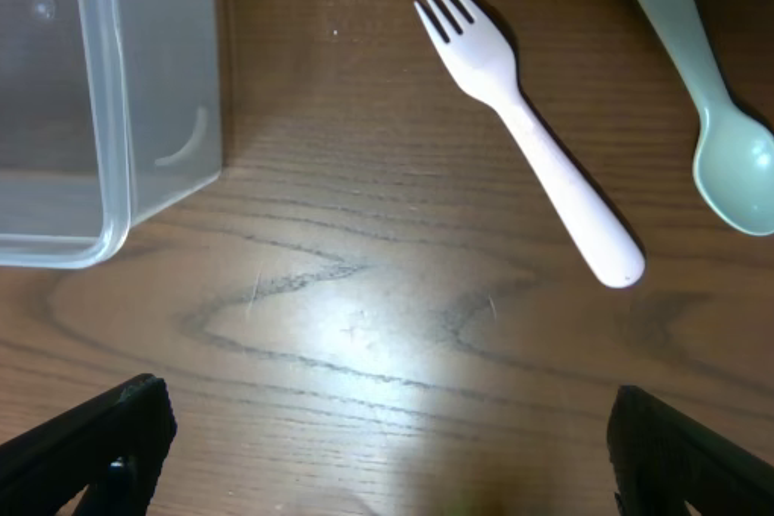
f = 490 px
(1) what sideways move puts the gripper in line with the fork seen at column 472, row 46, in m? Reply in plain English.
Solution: To line the gripper up with the fork seen at column 472, row 46, it needs to move 0.037 metres to the right.
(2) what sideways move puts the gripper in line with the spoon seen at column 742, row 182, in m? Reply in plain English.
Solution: To line the gripper up with the spoon seen at column 742, row 182, it needs to move 0.151 metres to the right.
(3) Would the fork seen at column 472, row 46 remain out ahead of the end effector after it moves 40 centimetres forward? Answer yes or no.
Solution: No.
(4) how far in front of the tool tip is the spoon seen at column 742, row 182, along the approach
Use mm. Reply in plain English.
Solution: In the gripper's forward direction, the gap from the tips to the spoon seen at column 742, row 182 measures 126 millimetres.
